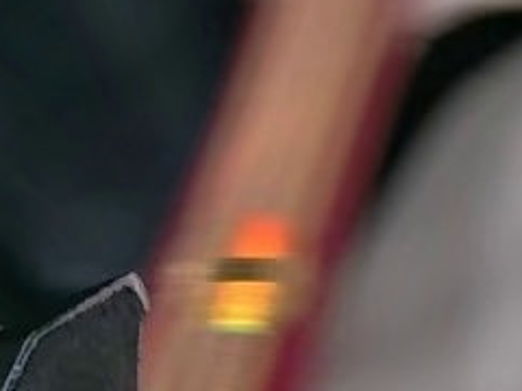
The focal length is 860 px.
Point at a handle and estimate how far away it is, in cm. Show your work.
Position in the image: (251, 255)
Edges: (208, 142), (361, 193)
Size in pixels = sqrt((361 - 208)^2 + (193 - 142)^2) = 161 px
Real size ≈ 2.9 cm
Depth = focal length * real size / size in pixels = 860 * 2.9 / 161 = 15.5 cm
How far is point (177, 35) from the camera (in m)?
0.165
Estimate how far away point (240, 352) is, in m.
0.140
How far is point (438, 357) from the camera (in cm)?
15.7
